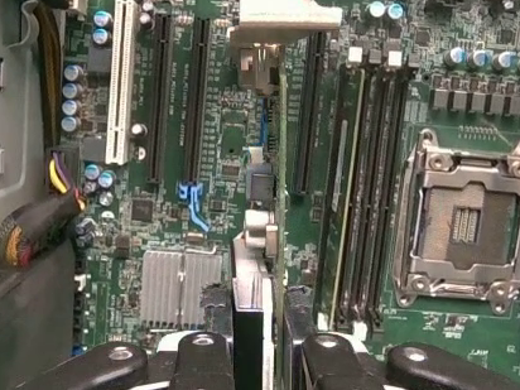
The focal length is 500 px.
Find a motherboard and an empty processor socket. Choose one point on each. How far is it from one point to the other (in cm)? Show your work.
Motherboard: pixel (203, 230), depth ≈ 28.1 cm
Empty processor socket: pixel (467, 230), depth ≈ 27.9 cm
Offset across the image ≈ 14.9 cm
Depth offset = 28.1 - 27.9 = 0.2 cm
Total distance = sqrt(offset across the image^2 + depth offset^2) = sqrt(14.9^2 + 0.2^2) = 14.9 cm
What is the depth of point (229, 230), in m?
0.281
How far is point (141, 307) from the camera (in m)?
0.280
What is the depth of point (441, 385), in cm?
9.3
